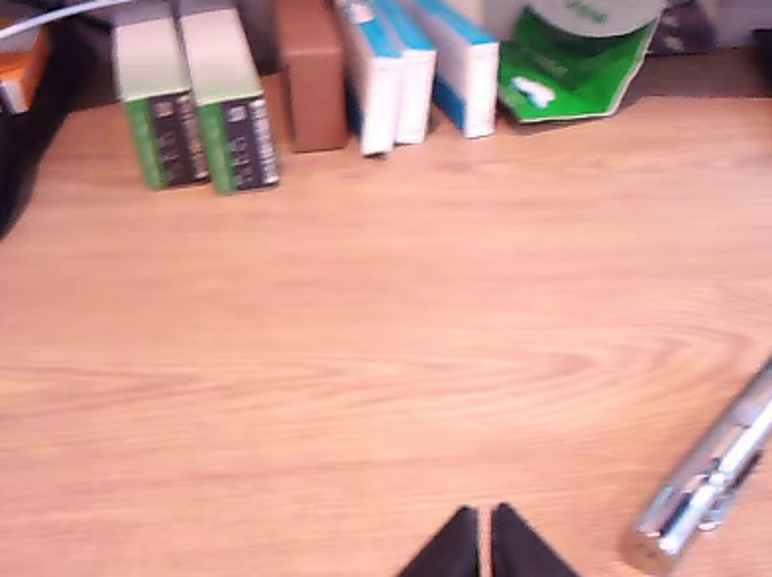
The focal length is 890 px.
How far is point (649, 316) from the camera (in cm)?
36.2
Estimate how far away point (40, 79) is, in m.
0.50
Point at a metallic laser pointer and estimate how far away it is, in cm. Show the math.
Position in the image: (725, 460)
Endpoints: (700, 440), (747, 476)
Size in pixels = √((747 - 700)² + (476 - 440)²) = 59 px
Real size ≈ 1.8 cm
Depth = focal length × real size / size in pixels = 890 × 1.8 / 59 = 27.2 cm
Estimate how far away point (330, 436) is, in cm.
31.0
